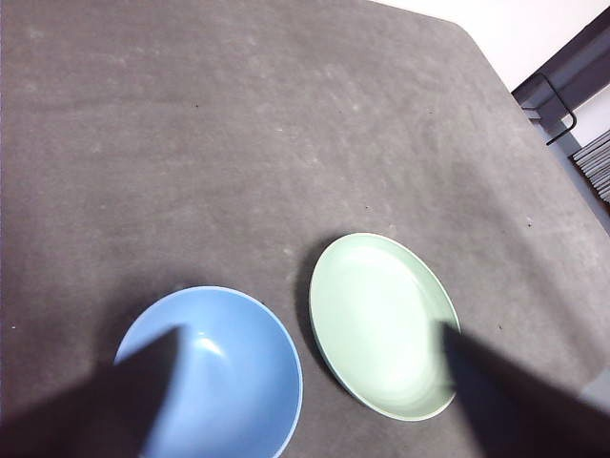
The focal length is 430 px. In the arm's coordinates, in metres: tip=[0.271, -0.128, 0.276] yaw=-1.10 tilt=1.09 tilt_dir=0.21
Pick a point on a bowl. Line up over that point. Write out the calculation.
Bowl: pixel (213, 373)
Spot straight below the gripper: below the picture
Error right in the picture ≈ 0.032 m
Error up in the picture ≈ 0.074 m
Picture right, in the arm's axes = (cos(yaw), sin(yaw)) = (cos(-1.10), sin(-1.10)) = (0.454, -0.891)
Picture up, in the arm's axes = (-sin(yaw), cos(yaw)) = (0.891, 0.454)
Move = error right × picture right + error up × picture up = 0.032 × (0.454, -0.891) + 0.074 × (0.891, 0.454) = (0.080, 0.005) m
Target = tip + move = (0.271, -0.128) + (0.080, 0.005) = (0.351, -0.123) m
Length of the move = √(0.080² + 0.005²) = 0.080 m
Lined up before moving (within 0.02 m)? 0.080 ≥ 0.02, so no
